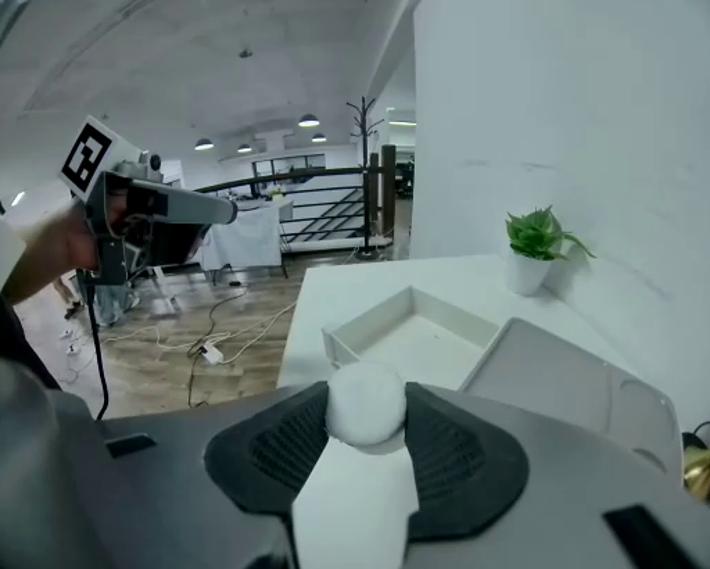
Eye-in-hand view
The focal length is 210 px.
In the comparison between the open drawer at (408, 330) and the surface at (214, 217), the closer to the camera is the surface at (214, 217).
Between the surface at (483, 142) and the surface at (388, 153), the one more in the foreground is the surface at (483, 142).
Relative to the camera, the surface at (211, 380) sits at a depth of 1.1 metres.
Between the surface at (215, 289) and the surface at (187, 339), the one that lies farther from the camera is the surface at (215, 289).
The surface at (185, 272) lies at roughly 2.6 metres from the camera.
In the real scene, the open drawer at (408, 330) and the surface at (388, 153) are separated by 2.6 metres, point to point.
